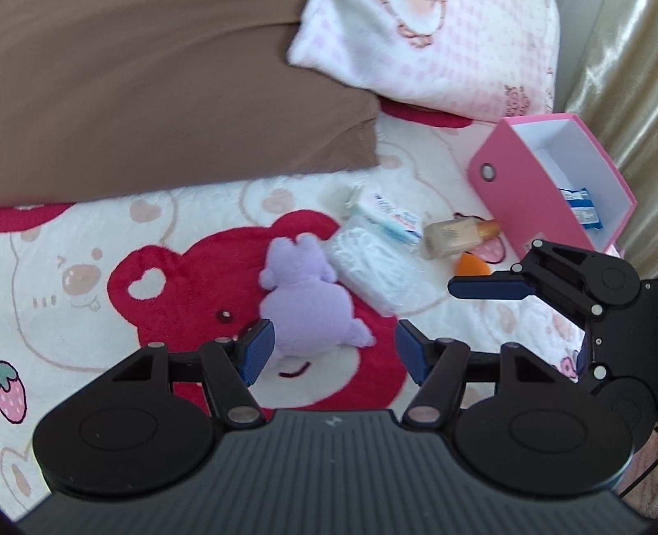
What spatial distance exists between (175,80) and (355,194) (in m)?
0.212

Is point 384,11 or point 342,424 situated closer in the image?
point 342,424

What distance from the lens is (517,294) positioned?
0.168 m

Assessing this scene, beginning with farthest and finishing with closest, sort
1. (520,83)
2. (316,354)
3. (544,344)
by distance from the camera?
1. (520,83)
2. (544,344)
3. (316,354)

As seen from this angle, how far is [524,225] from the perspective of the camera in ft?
1.064

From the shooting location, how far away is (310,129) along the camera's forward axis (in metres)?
0.291

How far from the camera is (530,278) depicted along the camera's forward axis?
0.533 feet

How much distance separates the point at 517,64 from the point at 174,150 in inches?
22.19

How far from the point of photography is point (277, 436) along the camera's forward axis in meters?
0.053

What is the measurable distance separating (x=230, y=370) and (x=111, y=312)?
0.726 ft

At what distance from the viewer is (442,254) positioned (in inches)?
12.42

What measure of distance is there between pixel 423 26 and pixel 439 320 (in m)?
0.317

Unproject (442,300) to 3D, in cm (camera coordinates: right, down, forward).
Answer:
(11.4, 4.8, 30.2)

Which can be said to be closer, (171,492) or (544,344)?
(171,492)

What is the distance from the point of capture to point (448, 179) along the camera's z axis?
1.227ft

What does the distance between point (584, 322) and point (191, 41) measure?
14.41 inches

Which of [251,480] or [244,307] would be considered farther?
[244,307]

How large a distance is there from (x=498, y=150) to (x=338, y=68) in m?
0.213

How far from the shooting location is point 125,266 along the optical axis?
243mm

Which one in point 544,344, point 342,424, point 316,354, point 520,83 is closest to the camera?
point 342,424

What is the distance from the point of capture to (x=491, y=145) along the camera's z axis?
1.080 feet

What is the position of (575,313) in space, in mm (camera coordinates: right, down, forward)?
(140, 34, 133)

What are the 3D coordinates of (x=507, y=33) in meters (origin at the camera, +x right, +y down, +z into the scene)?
(0.298, -0.375, 0.355)
